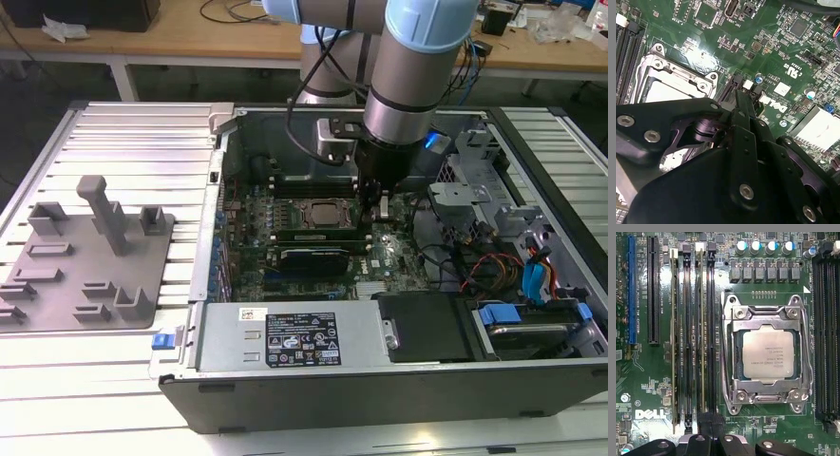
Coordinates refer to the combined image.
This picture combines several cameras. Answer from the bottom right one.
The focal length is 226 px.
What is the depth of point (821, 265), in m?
0.193
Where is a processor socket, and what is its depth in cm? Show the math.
Position in the image: (767, 351)
Edges: (721, 353), (809, 353)
Size in pixels = 809 − 721 = 88 px
Physical size ≈ 7.7 cm
Distance from the camera = focal length × physical size ÷ size in pixels = 226 × 7.7 ÷ 88 = 19.8 cm
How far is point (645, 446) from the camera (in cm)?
10.1
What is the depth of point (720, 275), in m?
0.195
